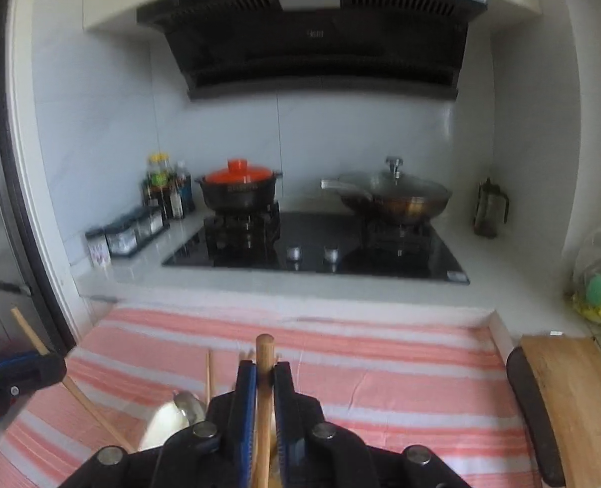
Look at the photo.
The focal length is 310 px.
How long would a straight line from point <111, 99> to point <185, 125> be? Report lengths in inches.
About 12.6 in apart.
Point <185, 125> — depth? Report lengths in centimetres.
That's 105.5 cm.
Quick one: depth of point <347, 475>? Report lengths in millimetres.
Looks like 56 mm.
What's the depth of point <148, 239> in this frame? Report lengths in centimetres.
I'd say 88.5 cm.
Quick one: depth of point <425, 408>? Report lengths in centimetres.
About 40.0 cm from the camera.
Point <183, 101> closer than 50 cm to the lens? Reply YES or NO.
NO.
